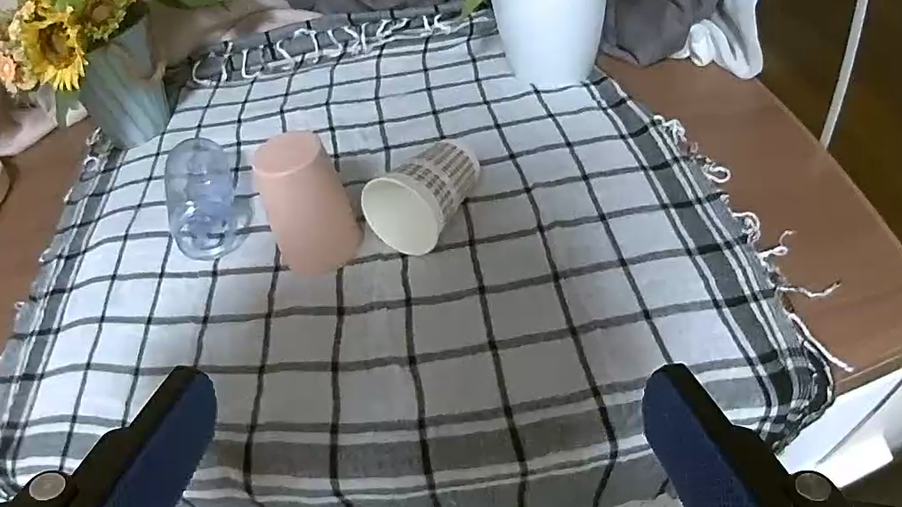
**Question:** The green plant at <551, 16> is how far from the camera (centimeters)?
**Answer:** approximately 55.2 cm

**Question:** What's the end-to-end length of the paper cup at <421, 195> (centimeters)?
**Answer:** approximately 10.1 cm

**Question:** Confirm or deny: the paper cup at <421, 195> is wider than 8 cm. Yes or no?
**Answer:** no

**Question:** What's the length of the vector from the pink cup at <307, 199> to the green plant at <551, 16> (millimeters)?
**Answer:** approximately 333 mm

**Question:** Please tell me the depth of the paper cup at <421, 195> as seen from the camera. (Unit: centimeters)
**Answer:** approximately 42.0 cm

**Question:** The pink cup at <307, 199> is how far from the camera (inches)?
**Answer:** approximately 16.2 in

